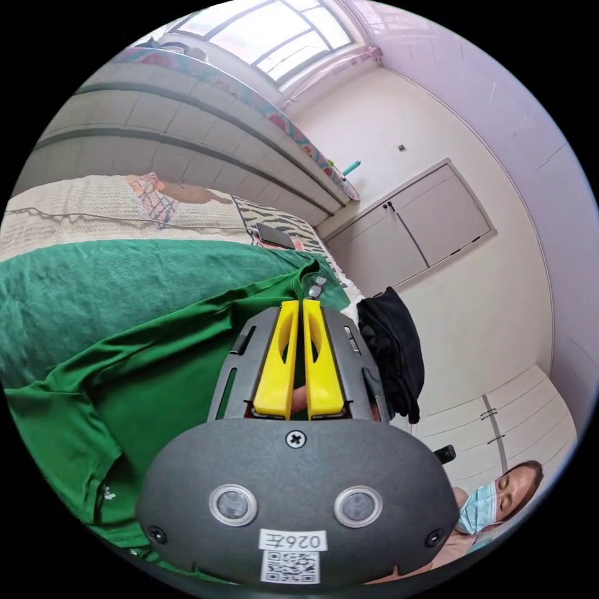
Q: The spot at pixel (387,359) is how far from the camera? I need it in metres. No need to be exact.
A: 0.50 m
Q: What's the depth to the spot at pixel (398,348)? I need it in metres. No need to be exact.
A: 0.48 m
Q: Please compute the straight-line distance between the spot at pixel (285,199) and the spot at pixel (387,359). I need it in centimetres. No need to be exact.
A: 172 cm
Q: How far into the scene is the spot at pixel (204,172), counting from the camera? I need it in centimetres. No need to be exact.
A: 89 cm
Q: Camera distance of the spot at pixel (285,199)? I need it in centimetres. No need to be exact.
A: 160 cm
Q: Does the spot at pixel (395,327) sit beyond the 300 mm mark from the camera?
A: yes
